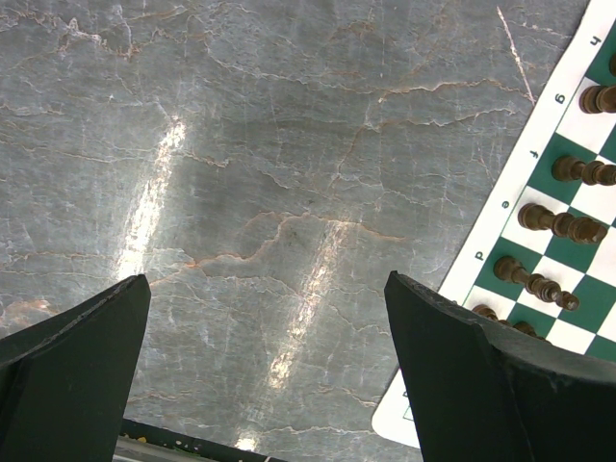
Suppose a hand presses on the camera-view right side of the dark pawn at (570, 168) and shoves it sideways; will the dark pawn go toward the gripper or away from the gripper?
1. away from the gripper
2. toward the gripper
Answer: 2.
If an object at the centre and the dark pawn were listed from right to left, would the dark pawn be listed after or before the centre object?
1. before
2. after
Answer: 1.
